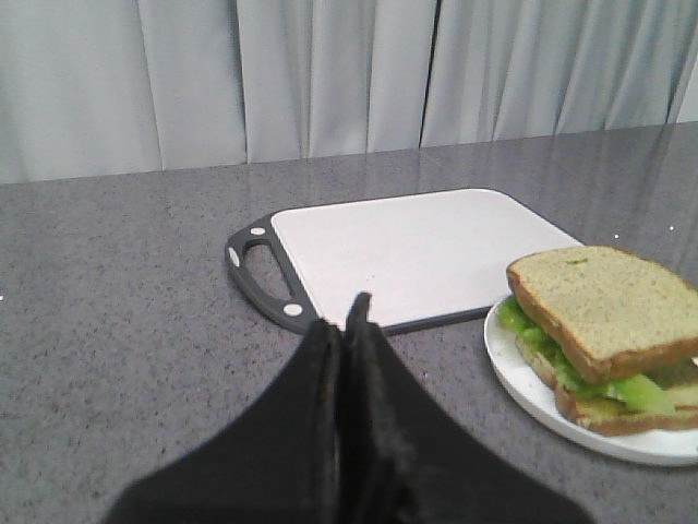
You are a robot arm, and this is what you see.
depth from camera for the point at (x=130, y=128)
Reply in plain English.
The depth is 27.1 inches.
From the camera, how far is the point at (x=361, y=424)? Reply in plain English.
It's about 3.6 inches away.
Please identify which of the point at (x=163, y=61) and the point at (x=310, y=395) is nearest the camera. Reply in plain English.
Should be the point at (x=310, y=395).
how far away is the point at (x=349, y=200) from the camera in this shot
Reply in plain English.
About 26.1 inches.
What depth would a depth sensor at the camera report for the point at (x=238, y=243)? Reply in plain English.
20.5 inches from the camera.
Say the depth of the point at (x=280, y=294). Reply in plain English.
18.6 inches from the camera.
